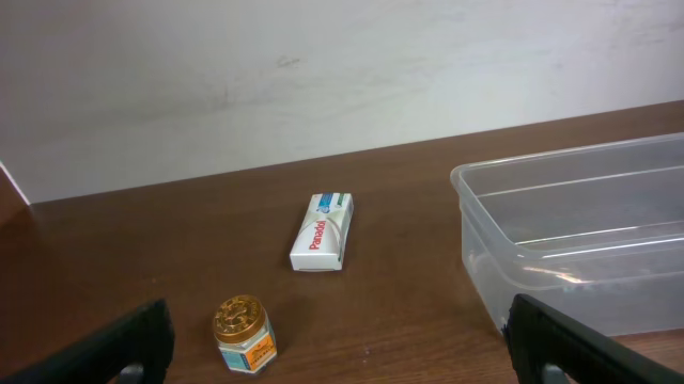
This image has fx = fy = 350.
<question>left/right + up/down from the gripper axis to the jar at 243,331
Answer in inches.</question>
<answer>Left 2.8 in / down 5.0 in.</answer>
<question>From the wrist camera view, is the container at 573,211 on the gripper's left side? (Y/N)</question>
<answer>N.</answer>
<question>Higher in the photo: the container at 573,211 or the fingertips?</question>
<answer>The container at 573,211.</answer>
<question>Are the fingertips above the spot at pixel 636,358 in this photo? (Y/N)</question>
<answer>Y.</answer>
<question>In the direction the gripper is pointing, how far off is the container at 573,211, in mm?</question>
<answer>227 mm.</answer>
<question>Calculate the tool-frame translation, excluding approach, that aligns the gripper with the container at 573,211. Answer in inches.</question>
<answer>Right 9.0 in / down 3.7 in.</answer>
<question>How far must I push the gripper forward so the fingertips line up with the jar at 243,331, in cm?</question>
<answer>10.8 cm.</answer>
